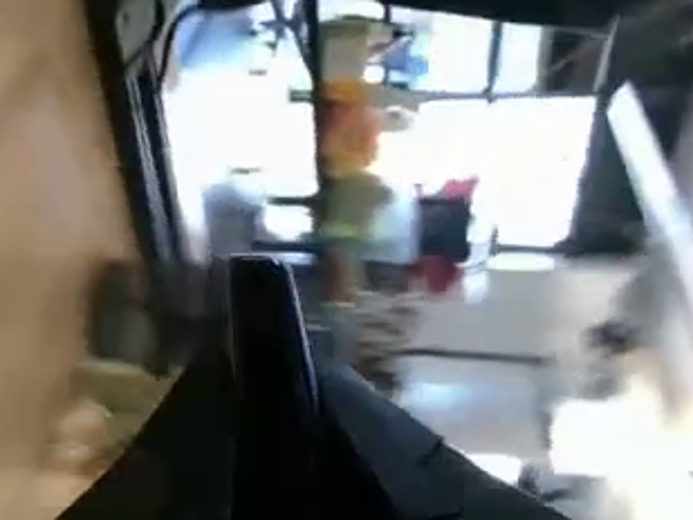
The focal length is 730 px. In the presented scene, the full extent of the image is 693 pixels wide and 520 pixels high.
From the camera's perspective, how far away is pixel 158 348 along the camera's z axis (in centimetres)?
56.2

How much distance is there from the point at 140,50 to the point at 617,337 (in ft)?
14.404

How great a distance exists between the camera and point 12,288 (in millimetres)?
407

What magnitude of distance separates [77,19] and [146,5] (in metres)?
0.053

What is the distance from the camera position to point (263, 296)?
0.105 meters

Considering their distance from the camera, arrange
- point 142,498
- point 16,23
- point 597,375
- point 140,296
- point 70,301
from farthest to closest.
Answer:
point 597,375 > point 140,296 > point 70,301 > point 16,23 > point 142,498

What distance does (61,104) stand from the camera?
0.462 metres

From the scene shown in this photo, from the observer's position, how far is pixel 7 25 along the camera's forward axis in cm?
38.8

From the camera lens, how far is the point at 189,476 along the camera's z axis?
65 millimetres

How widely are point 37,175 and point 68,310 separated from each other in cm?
10.7

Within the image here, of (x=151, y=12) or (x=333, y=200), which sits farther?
(x=333, y=200)

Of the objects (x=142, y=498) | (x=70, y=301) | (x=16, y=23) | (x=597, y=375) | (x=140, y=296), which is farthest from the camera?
(x=597, y=375)

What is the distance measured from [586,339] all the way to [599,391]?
320 millimetres

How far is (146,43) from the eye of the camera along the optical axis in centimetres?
52.5

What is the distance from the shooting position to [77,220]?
19.52 inches

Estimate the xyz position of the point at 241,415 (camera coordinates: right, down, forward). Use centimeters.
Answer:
(-1.2, 1.8, 8.1)

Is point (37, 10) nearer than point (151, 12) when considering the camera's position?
Yes

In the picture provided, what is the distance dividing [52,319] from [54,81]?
158 mm

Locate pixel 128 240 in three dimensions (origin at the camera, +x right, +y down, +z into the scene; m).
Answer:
(-0.188, -0.017, 0.604)

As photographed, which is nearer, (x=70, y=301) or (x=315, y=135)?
(x=70, y=301)

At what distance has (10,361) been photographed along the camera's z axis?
1.336ft

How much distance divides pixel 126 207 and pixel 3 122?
210 mm

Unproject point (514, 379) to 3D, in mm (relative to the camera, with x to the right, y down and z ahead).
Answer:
(968, 717, 4579)
